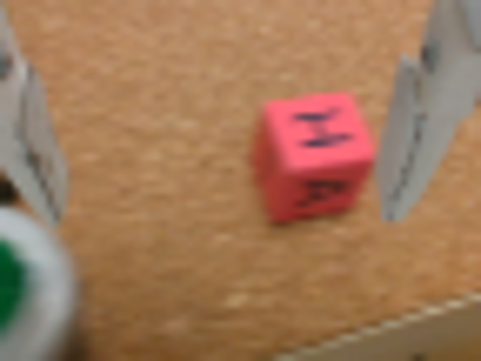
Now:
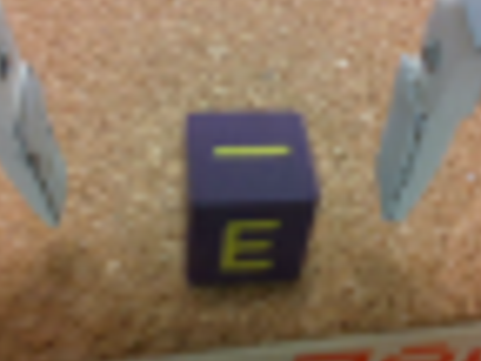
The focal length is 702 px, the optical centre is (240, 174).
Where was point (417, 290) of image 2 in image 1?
out of view
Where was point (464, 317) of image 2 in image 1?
out of view
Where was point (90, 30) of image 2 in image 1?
[365, 30]
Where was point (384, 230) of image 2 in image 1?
out of view
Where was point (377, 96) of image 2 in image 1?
out of view
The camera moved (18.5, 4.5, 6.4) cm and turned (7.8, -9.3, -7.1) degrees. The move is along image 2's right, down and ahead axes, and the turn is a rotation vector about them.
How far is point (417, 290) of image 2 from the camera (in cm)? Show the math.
Match in image 1: out of view, so can't triangulate
Depth by eye: about 20.7 cm
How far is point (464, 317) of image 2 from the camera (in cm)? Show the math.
Match in image 1: out of view, so can't triangulate
Depth by eye: about 20.4 cm
